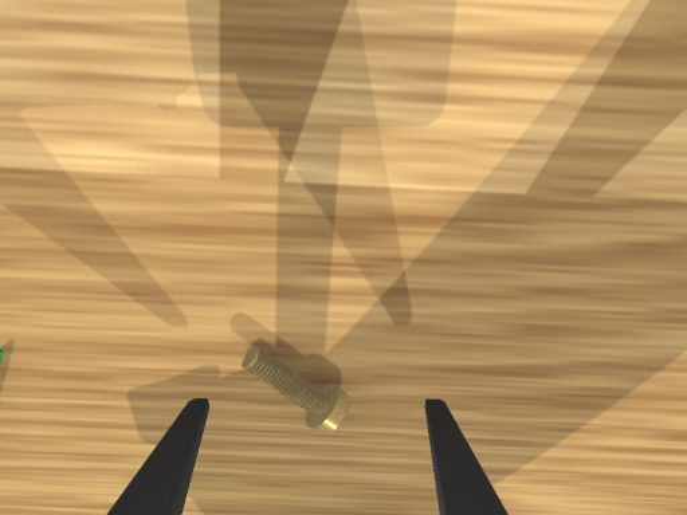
distance, fingertips to the bolt (m) ... 0.011
distance from fingertips to the spot at pixel (583,263) (m) ... 0.085
remaining stroke from the fingertips to the spot at pixel (482,453) (m) ... 0.019
the spot at pixel (482,453) L-R distance from jaws (m; use signs: + is left) ... -0.057
